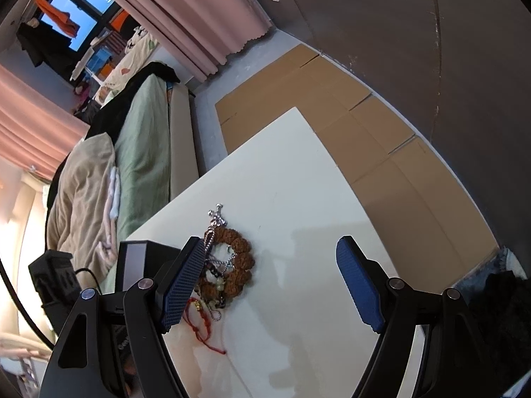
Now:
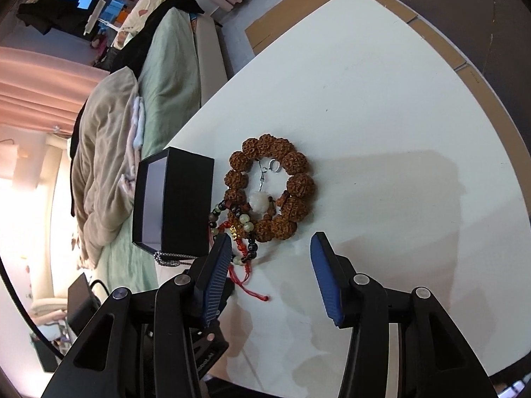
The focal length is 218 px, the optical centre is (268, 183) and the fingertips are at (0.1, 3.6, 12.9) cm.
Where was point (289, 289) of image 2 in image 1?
[240, 343]
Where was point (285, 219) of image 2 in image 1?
[233, 283]
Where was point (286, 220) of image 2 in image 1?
[234, 284]
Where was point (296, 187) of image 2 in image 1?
[240, 262]
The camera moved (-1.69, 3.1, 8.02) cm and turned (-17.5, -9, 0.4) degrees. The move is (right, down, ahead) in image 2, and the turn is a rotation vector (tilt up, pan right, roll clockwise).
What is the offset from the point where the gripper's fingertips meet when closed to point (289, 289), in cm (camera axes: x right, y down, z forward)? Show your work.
Match in image 1: (240, 343)
Lens distortion: too large to triangulate
Depth ≈ 15.6 cm
Right of the camera ≈ 1.7 cm
Down from the camera ≈ 8.3 cm
Offset = (right, down, depth) − fingertips = (1.7, 8.3, 15.6) − (0.1, 3.6, 12.9) = (1.6, 4.7, 2.7) cm
Between the fingers? no
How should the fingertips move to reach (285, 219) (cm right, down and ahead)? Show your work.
Match in image 1: (233, 283)
Lens distortion: too large to triangulate
Depth ≈ 15.5 cm
Right of the camera = (x − centre x) × depth / focal length = (285 − 268) × 15.5 / 218 = 1.2 cm
Down from the camera = (y − centre y) × depth / focal length = (219 − 183) × 15.5 / 218 = 2.6 cm
Offset = (right, down, depth) − fingertips = (1.2, 2.6, 15.5) − (0.1, 3.6, 12.9) = (1.1, -1.0, 2.6) cm
Between the fingers? no
